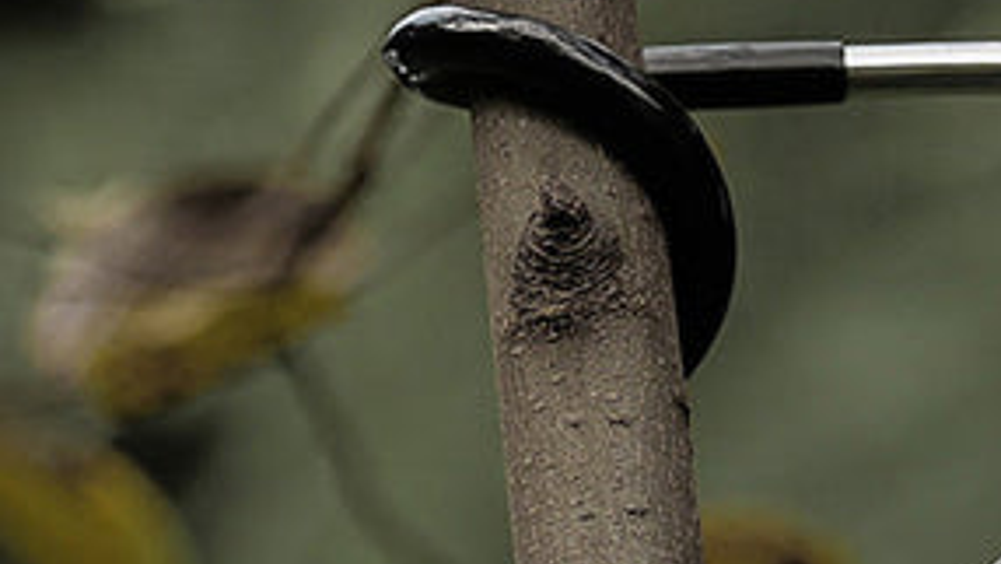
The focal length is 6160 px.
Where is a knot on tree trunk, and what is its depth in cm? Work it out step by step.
Location: (565, 271)
Endpoints: (554, 338), (575, 197)
Apparent size = sqrt((575 - 554)^2 + (338 - 197)^2) = 143 px
Actual size ≈ 2.0 cm
Distance = focal length * actual size / apparent size = 6160 * 2.0 / 143 = 86.2 cm
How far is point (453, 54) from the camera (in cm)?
90.1
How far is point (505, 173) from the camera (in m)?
0.905
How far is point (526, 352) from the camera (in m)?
0.885
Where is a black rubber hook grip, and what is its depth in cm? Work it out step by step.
Location: (600, 117)
Endpoints: (435, 5), (736, 260)
Apparent size = sqrt((736 - 435)^2 + (260 - 5)^2) = 394 px
Actual size ≈ 5.8 cm
Distance = focal length * actual size / apparent size = 6160 * 5.8 / 394 = 90.7 cm
